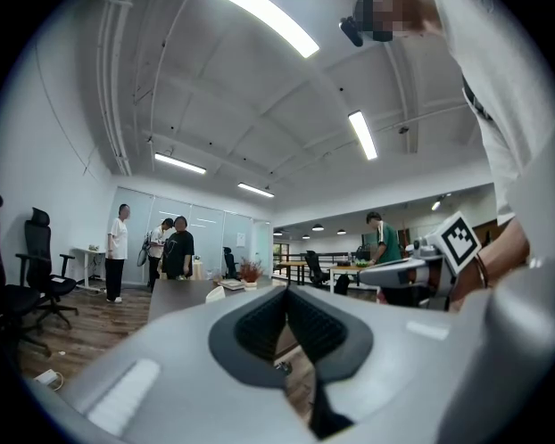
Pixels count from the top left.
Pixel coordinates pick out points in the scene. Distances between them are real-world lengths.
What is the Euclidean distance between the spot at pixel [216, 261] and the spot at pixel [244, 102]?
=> Roughly 13.5 feet
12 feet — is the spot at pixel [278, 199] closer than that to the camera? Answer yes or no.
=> No
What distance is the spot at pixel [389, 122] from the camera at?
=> Roughly 6.5 feet
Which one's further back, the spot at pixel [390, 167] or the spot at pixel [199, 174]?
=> The spot at pixel [199, 174]
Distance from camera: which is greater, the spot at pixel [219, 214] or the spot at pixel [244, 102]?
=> The spot at pixel [219, 214]
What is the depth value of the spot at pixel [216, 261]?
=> Roughly 12.4 feet
